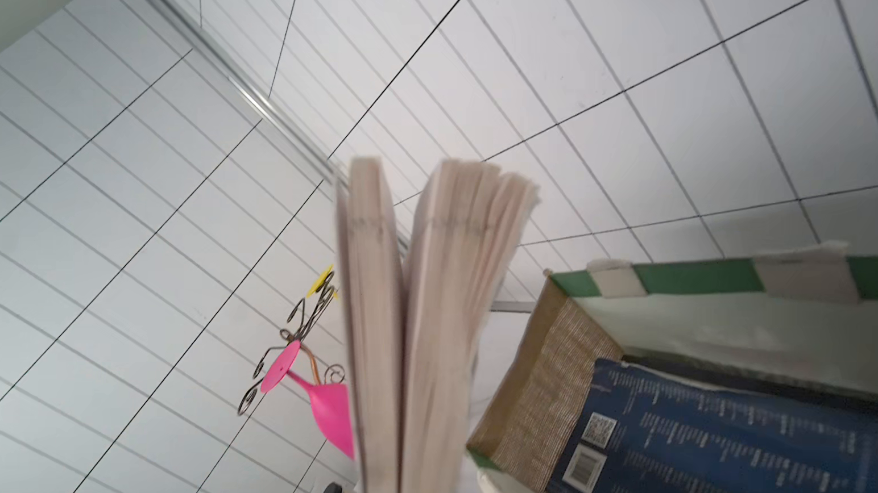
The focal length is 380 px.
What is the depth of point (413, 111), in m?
0.560
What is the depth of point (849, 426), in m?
0.237
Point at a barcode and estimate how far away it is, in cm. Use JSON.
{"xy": [585, 467], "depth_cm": 34.1}
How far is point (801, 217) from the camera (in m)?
0.357
